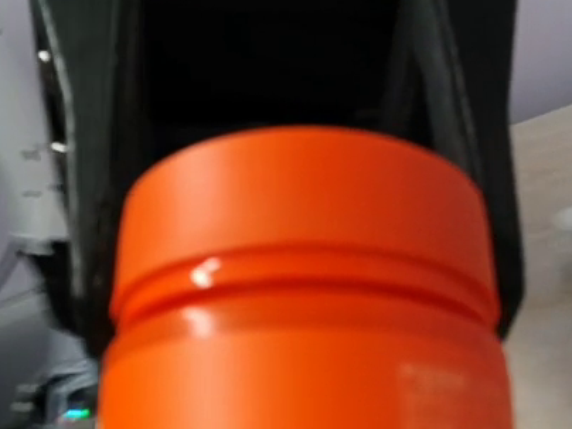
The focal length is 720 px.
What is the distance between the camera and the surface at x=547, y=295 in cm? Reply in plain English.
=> Roughly 52.9 centimetres.
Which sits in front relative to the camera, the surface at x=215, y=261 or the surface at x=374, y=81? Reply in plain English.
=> The surface at x=215, y=261 is closer.
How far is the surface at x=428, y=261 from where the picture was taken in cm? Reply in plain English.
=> Roughly 7.4 centimetres from the viewpoint.
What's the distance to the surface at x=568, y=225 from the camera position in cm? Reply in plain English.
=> It's roughly 50.3 centimetres from the lens.
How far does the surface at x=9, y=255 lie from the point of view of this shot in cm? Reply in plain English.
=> The camera is 76.6 centimetres from the surface at x=9, y=255.
